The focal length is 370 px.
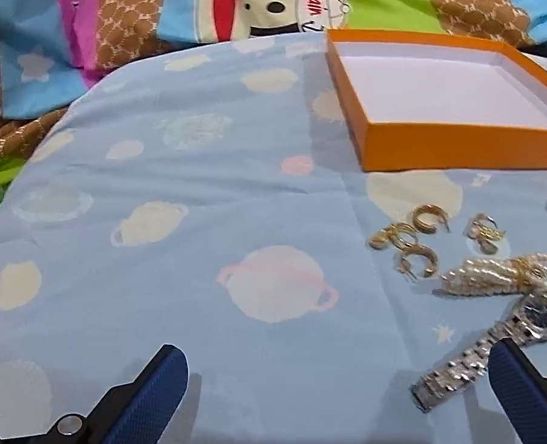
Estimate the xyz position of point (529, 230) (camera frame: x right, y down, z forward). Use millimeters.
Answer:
(135, 4, 165)

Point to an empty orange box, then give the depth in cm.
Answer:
(485, 147), 19.1 cm

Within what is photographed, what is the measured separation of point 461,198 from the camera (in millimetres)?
187

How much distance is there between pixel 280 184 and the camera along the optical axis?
0.21 metres

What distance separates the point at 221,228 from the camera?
0.616 feet

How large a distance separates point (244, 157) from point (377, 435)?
0.17 m

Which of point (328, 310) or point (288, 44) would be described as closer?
point (328, 310)

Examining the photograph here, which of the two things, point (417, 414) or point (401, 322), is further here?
point (401, 322)

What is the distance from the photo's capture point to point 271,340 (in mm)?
141

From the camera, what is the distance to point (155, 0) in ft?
1.48

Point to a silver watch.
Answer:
(491,341)

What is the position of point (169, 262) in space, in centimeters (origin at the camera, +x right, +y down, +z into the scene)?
(-5.0, 1.9, 17.5)

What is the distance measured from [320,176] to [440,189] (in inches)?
2.70

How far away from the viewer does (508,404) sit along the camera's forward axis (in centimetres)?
8.3

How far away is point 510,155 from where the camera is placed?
19.3 cm

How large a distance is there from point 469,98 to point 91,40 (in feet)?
1.68

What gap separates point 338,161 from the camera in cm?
21.9

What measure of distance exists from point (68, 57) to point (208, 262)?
50.4cm

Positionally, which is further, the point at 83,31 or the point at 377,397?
the point at 83,31

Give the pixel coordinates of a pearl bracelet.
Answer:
[504, 271]
